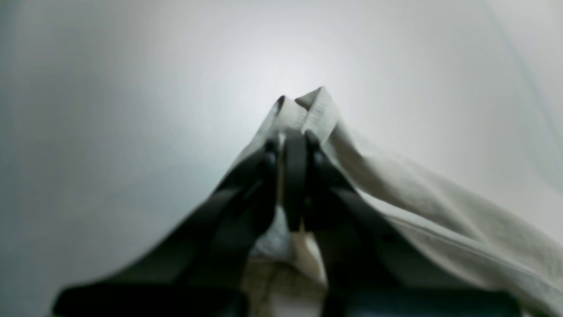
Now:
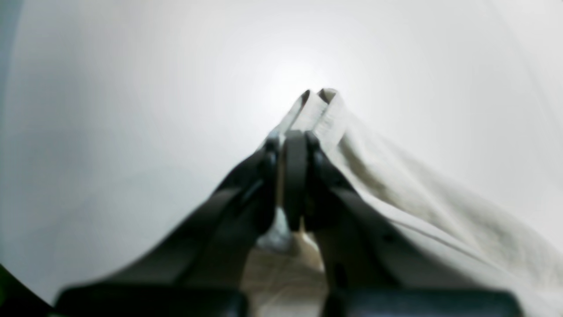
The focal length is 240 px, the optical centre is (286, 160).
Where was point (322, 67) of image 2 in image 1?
[295, 75]
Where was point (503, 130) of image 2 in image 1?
[495, 132]
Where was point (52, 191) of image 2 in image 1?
out of view
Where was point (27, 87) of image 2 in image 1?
out of view
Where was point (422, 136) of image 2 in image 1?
[408, 145]
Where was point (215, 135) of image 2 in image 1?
[175, 161]
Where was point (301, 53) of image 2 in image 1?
[270, 61]
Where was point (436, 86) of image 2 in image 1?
[422, 89]
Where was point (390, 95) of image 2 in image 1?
[371, 102]
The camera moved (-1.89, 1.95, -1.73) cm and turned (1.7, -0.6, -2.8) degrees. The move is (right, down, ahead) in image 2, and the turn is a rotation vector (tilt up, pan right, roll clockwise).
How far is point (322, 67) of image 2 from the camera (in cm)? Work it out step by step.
Same point in image 1: (295, 75)
Lens distortion: small
With the camera's turn undone = (295, 75) rotated by (-1.7, 0.6, 2.8) degrees = (301, 83)
Parallax in x = 301 - 322 = -21 px
Pixels from centre = 301 - 286 = 15 px
Depth = (focal length × move right - pixels from centre × move ahead) / parallax = (240 × (-1.89) - 15 × (-1.73)) / (-21) = (-453.6 - (-25.95)) / (-21) = -427.65 / (-21) = 20.4 cm
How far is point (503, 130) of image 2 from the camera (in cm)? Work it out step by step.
Same point in image 1: (495, 132)
Lens distortion: small
With the camera's turn undone = (495, 132) rotated by (-1.7, 0.6, 2.8) degrees = (500, 149)
Parallax in y = 149 - 130 = 19 px
Pixels from centre = 149 - 160 = -11 px
Depth = (focal length × move down - pixels from centre × move ahead) / parallax = (240 × 1.95 - (-11) × (-1.73)) / 19 = (468 - 19.03) / 19 = 448.97 / 19 = 23.6 cm
